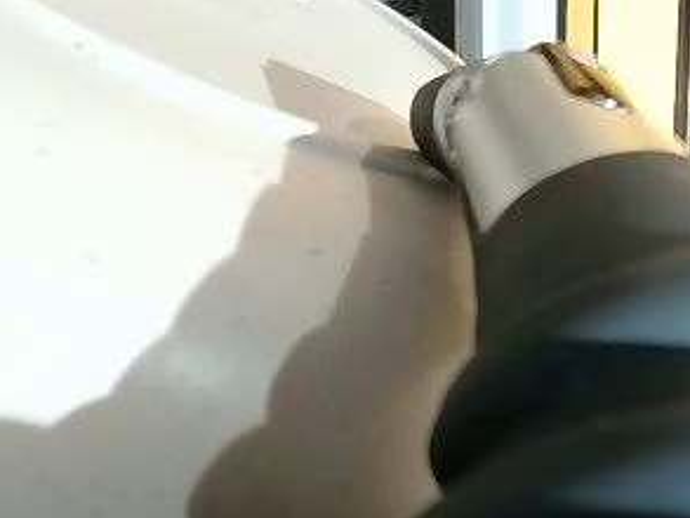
[request] Camera-to-point at <281, 366> range? Report lengths in centimeters.
[reply] 7.6 cm or so.
[request] So how far away from us is the point at <269, 361> in this picture? Report lengths in centimeters.
[reply] 7.6 cm.
[request] Determine whether the point at <248, 443> is positioned at a distance of less than 5 cm from the camera. Return a boolean.
[reply] false
[request] So how far away from us is the point at <283, 344> in this picture? Report lengths in centimeters.
[reply] It's 7.7 cm away.
